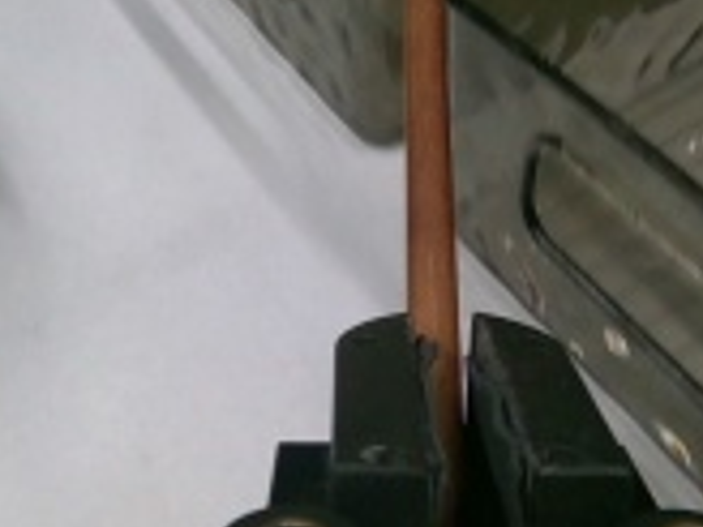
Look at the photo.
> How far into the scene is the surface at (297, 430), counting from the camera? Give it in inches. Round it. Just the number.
9
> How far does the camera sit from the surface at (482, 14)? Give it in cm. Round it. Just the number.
18
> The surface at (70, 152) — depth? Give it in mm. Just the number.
279
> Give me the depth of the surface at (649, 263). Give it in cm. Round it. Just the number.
18
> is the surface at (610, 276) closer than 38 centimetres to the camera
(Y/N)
Y
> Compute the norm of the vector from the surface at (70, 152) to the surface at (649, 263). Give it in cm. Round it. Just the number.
18
